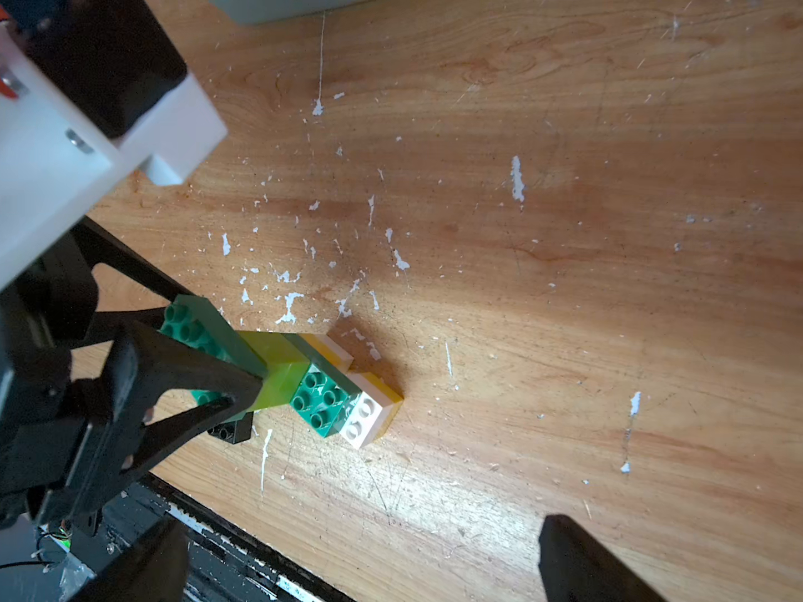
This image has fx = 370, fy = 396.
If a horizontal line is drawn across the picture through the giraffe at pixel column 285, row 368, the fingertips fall below it.
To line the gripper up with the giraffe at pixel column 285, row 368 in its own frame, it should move 4.6 cm to the left and 3.0 cm down.
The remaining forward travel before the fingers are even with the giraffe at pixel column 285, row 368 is 12.1 cm.
